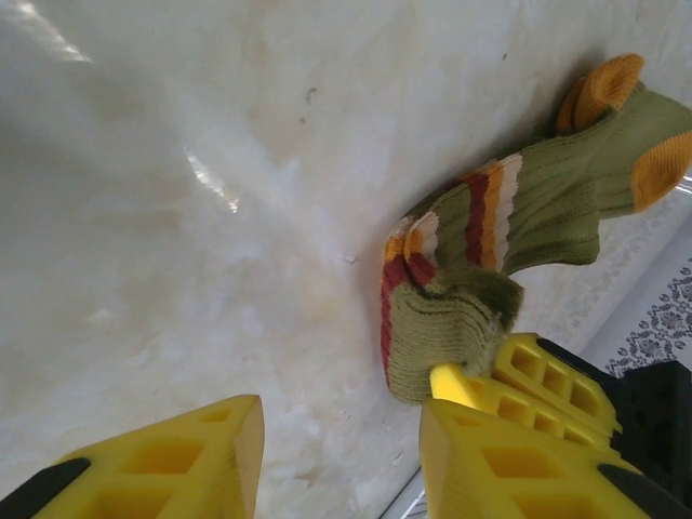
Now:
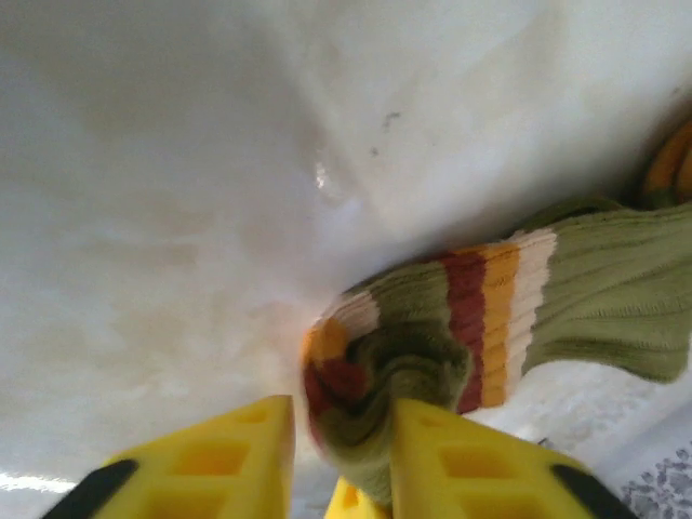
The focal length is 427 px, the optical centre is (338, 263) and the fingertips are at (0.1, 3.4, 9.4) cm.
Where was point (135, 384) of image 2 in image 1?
[139, 349]
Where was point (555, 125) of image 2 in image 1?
[427, 88]
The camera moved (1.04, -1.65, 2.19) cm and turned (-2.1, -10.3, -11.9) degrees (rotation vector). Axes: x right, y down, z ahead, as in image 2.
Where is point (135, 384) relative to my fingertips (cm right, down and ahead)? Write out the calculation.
In image 1: (139, 349)
Lens distortion: small
With the camera's turn undone = (139, 349) rotated by (2.1, 10.3, 11.9) degrees = (216, 296)
Disparity in y = 296 − 384 = -88 px
Pixels from centre = 296 − 263 = 33 px
Depth = (focal length × move down − pixels from centre × move ahead) / disparity = (427 × (-1.65) − 33 × 2.19) / (-88) = (-704.55 − 72.27) / (-88) = -776.82 / (-88) = 8.8 cm
Right of the camera = (x − centre x) × depth / focal length = (135 − 338) × 8.8 / 427 = -4.2 cm
Down from the camera = (y − centre y) × depth / focal length = (384 − 263) × 8.8 / 427 = 2.5 cm
Offset = (right, down, depth) − fingertips = (-4.2, 2.5, 8.8) − (0.1, 3.4, 9.4) = (-4.3, -0.9, -0.6) cm
Between the fingers? maybe
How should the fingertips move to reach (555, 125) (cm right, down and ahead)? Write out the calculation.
In image 1: (427, 88)
Lens distortion: small
With the camera's turn undone = (427, 88) rotated by (2.1, 10.3, 11.9) degrees = (553, 90)
Disparity in y = 90 − 125 = -35 px
Pixels from centre = 90 − 263 = -173 px
Depth = (focal length × move down − pixels from centre × move ahead) / disparity = (427 × (-1.65) − (-173) × 2.19) / (-35) = (-704.55 − (-378.87)) / (-35) = -325.68 / (-35) = 9.3 cm
Right of the camera = (x − centre x) × depth / focal length = (555 − 338) × 9.3 / 427 = 4.7 cm
Down from the camera = (y − centre y) × depth / focal length = (125 − 263) × 9.3 / 427 = -3.0 cm
Offset = (right, down, depth) − fingertips = (4.7, -3.0, 9.3) − (0.1, 3.4, 9.4) = (4.6, -6.4, -0.1) cm
Between the fingers? no
